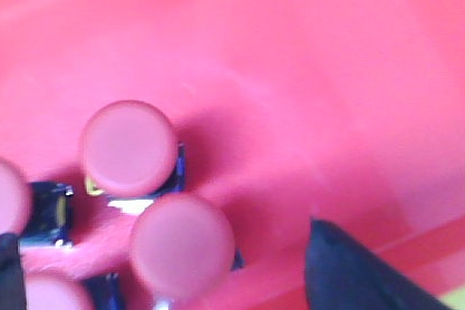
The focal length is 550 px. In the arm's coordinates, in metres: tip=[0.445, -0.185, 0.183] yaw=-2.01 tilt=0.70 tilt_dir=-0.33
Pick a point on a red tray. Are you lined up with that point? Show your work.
Red tray: pixel (315, 16)
Going straight down, the gripper lands at: (195, 287)
Error right in the image ≈ 0.066 m
Error up in the image ≈ 0.139 m
Image right, in the arm's axes = (cos(yaw), sin(yaw)) = (cos(-2.01), sin(-2.01)) = (-0.425, -0.905)
Image up, in the arm's axes = (-sin(yaw), cos(yaw)) = (0.905, -0.425)
Move = error right × image right + error up × image up = 0.066 × (-0.425, -0.905) + 0.139 × (0.905, -0.425) = (0.098, -0.119) m
Target = tip + move = (0.445, -0.185) + (0.098, -0.119) = (0.543, -0.304) m
Distance to move = √(0.098² + (-0.119)²) = 0.154 m
Lined up (within 0.02 m)? 0.154 ≥ 0.02, so no
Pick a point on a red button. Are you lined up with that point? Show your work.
Red button: pixel (181, 239)
Going straight down, the gripper lands at: (195, 287)
Error right in the image ≈ -0.004 m
Error up in the image ≈ 0.016 m
Image right, in the arm's axes = (cos(yaw), sin(yaw)) = (cos(-2.01), sin(-2.01)) = (-0.425, -0.905)
Image up, in the arm's axes = (-sin(yaw), cos(yaw)) = (0.905, -0.425)
Move = error right × image right + error up × image up = -0.004 × (-0.425, -0.905) + 0.016 × (0.905, -0.425) = (0.016, -0.003) m
Target = tip + move = (0.445, -0.185) + (0.016, -0.003) = (0.461, -0.188) m
Distance to move = √(0.016² + (-0.003)²) = 0.016 m
Lined up (within 0.02 m)? 0.016 < 0.02, so yes
